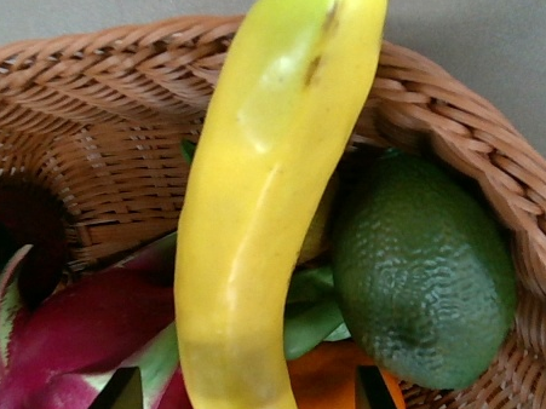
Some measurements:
From where the camera sits, does the banana at pixel (265, 224) lie nearer than the spot at (98, 234)?
=> Yes
Compute the depth of the green bumpy fruit at pixel (421, 271) in camera coordinates.
=> About 14.9 cm
Please tell me whether the spot at (315, 328) or the spot at (372, 207) is farther from the camera.
=> The spot at (315, 328)
What's the depth to the spot at (144, 18)?
=> About 23.4 cm
